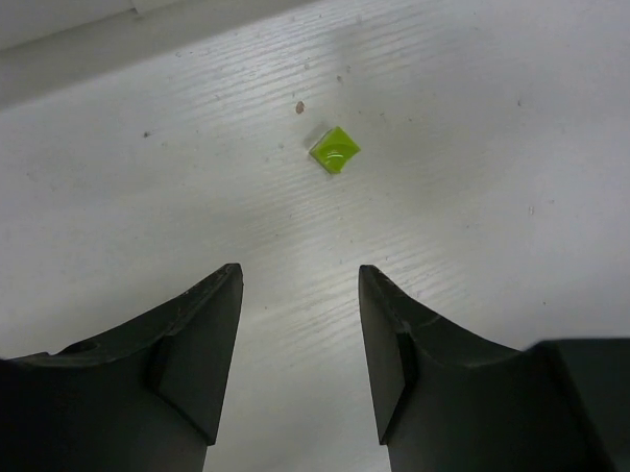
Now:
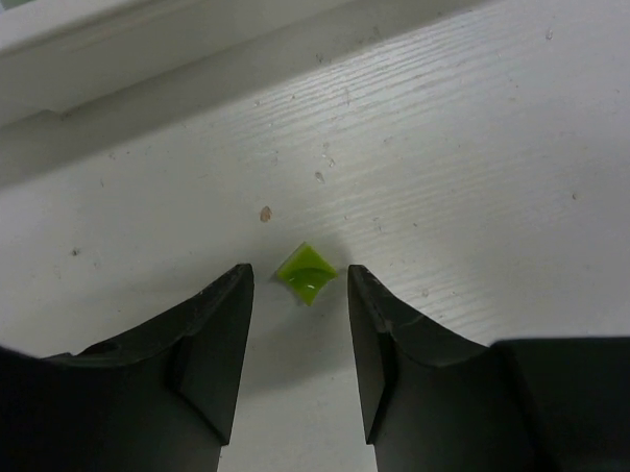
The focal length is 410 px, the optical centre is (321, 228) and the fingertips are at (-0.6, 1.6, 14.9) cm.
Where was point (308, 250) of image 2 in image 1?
[339, 132]
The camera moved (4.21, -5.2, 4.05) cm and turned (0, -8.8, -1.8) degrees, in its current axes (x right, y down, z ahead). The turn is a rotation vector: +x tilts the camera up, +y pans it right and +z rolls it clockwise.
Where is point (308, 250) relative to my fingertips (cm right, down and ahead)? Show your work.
Match in image 1: (339, 132)
Lens distortion: small
With the camera's turn undone = (339, 132) rotated by (0, 8.8, 1.8) degrees = (406, 132)
Disparity in y = 132 - 250 = -118 px
Pixels from centre = 132 - 228 = -96 px
Depth = (focal length * move down - pixels from centre * move ahead) / disparity = (410 * (-5.2) - (-96) * 4.05) / (-118) = (-2132 - (-388.8)) / (-118) = -1743.2 / (-118) = 14.8 cm
Right of the camera = (x - centre x) * depth / focal length = (308 - 321) * 14.8 / 410 = -0.5 cm
Down from the camera = (y - centre y) * depth / focal length = (250 - 228) * 14.8 / 410 = 0.8 cm
From the fingertips = (right, down, depth) - fingertips = (-0.5, 0.8, 14.8) - (-0.6, 1.6, 14.9) = (0.1, -0.8, -0.1) cm
Is that point where the fingertips would close? yes
